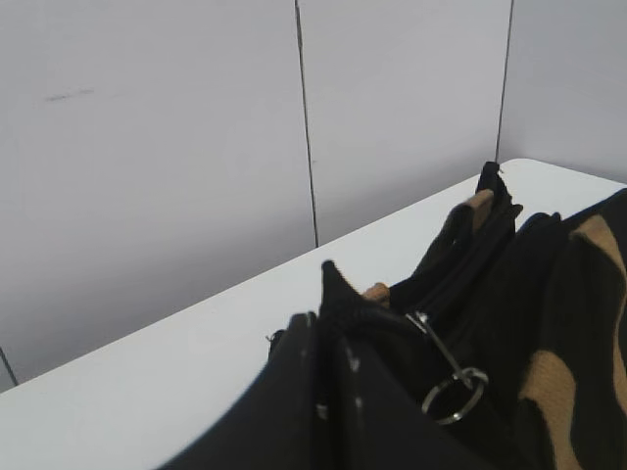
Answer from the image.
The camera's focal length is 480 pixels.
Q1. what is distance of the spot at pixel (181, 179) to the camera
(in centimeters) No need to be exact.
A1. 57

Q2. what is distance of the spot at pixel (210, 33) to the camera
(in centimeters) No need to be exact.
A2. 53

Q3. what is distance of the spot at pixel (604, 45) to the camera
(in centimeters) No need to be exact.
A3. 72

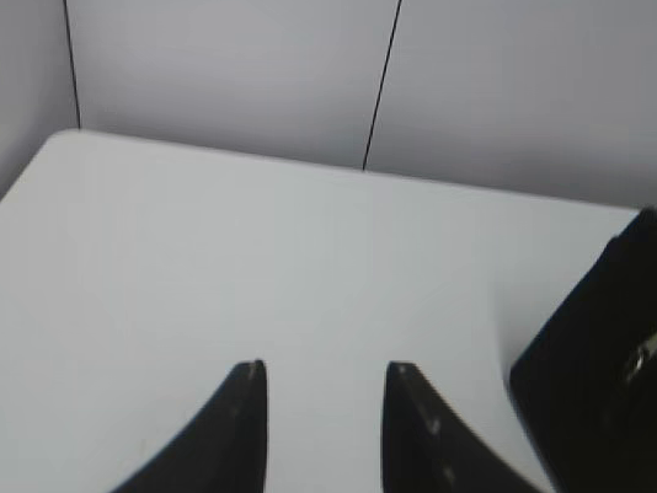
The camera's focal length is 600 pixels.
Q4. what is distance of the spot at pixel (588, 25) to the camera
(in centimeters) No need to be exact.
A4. 67

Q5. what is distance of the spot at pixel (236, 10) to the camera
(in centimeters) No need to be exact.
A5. 69

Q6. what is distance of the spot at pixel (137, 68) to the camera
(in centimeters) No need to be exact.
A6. 75

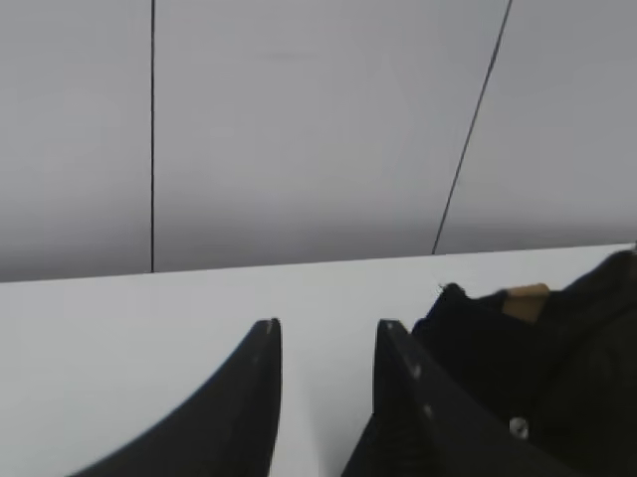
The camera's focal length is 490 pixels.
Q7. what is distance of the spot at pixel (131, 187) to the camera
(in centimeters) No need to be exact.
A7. 56

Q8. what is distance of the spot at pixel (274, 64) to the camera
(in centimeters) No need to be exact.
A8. 55

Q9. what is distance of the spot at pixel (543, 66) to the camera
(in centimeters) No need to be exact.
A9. 65

